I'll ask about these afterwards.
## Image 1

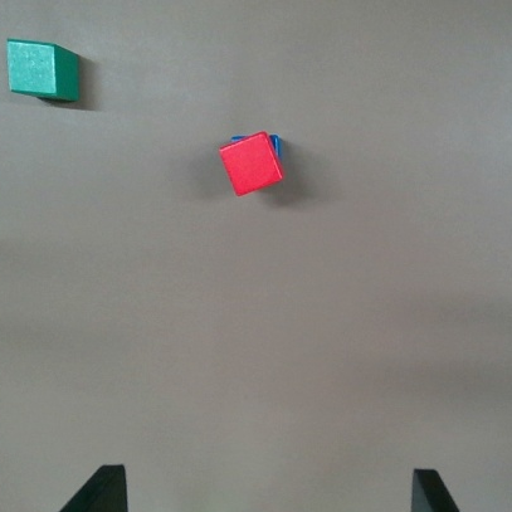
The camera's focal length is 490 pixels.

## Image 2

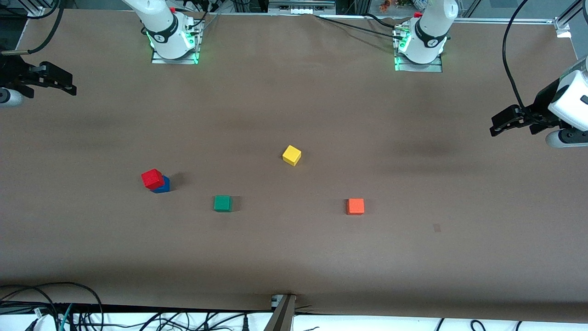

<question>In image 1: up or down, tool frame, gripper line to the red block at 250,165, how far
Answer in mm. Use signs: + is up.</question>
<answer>+158</answer>
